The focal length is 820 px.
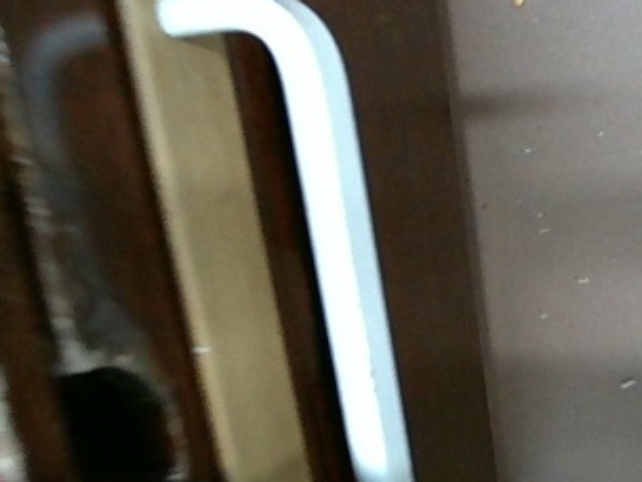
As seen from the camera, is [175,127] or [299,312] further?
[299,312]

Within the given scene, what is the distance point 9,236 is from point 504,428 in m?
0.236

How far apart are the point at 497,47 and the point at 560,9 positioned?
2.6 cm

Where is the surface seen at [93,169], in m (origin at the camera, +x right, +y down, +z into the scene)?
(-0.040, -0.013, 0.154)

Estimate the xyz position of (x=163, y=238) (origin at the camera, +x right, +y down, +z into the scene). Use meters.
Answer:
(-0.030, 0.000, 0.168)

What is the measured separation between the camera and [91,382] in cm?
15.4

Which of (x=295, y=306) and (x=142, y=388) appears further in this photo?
(x=295, y=306)

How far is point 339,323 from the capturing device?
171 millimetres

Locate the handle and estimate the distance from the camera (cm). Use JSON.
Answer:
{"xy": [346, 350], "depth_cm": 17.2}

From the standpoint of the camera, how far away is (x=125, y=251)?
0.524ft

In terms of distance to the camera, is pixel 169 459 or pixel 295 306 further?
pixel 295 306

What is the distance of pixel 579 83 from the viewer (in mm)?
273

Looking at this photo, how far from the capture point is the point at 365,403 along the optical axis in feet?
0.566

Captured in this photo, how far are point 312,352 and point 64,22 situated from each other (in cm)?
8.9

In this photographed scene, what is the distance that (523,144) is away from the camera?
290 mm

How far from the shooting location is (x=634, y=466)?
0.305 m

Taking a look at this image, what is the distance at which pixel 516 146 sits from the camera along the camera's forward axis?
0.291m
